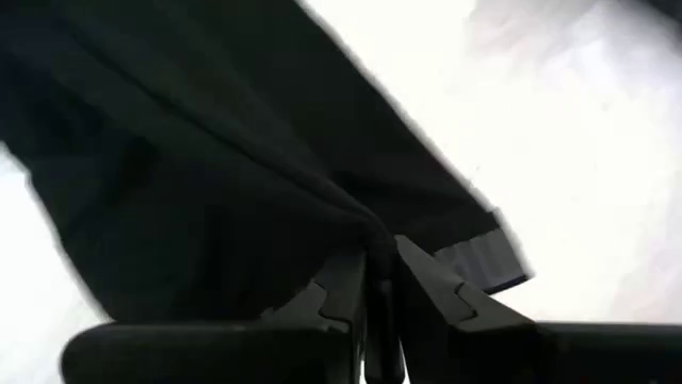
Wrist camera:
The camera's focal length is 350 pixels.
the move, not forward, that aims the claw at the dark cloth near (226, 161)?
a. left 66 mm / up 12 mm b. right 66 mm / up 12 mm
a
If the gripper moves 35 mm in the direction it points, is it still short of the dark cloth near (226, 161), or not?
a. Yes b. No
a
